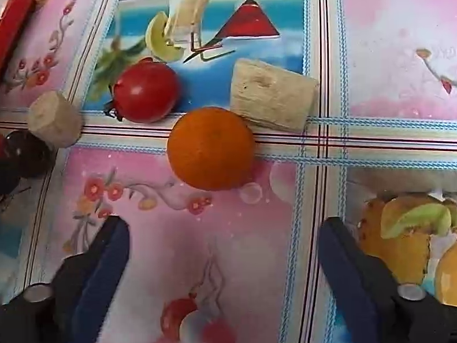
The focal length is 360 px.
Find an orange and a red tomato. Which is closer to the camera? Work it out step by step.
Orange: pixel (212, 147), depth ~ 13.7 cm
Red tomato: pixel (147, 92), depth ~ 16.2 cm
Compare the depths: 13.7 < 16.2
Closer: orange
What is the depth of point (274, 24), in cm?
19.0
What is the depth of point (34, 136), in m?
0.176
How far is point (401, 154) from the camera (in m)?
0.148
